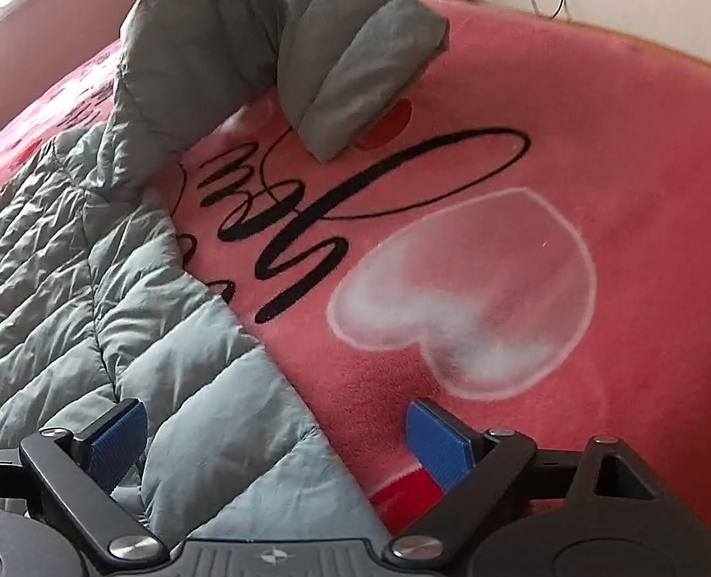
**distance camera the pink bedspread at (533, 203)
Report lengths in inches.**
7.9 inches

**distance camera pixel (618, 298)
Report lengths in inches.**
6.0 inches

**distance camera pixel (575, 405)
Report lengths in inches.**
5.4 inches

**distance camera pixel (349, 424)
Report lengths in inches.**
6.4 inches

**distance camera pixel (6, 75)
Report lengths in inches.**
74.7 inches

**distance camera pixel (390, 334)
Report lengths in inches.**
7.2 inches

